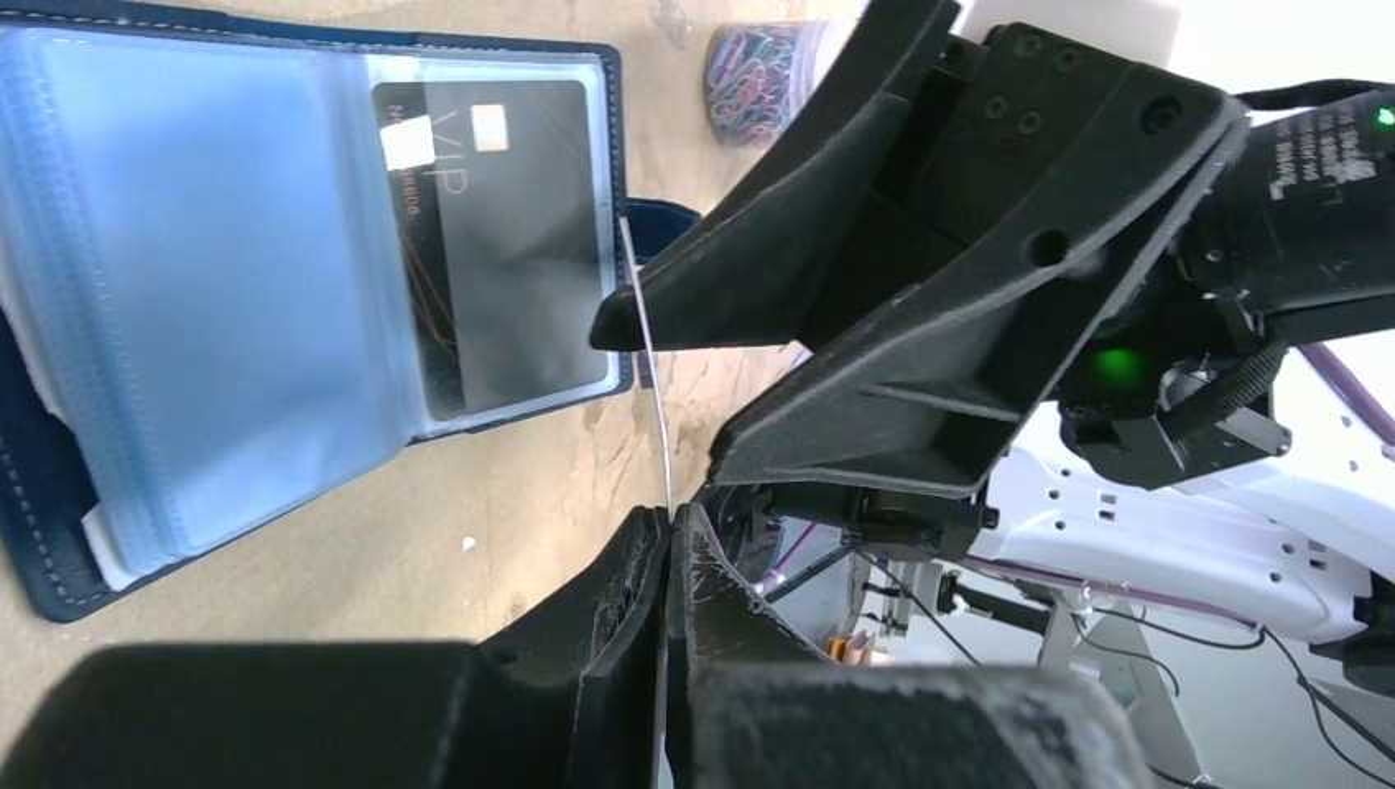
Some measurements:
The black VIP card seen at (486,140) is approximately 5.4 cm in width.
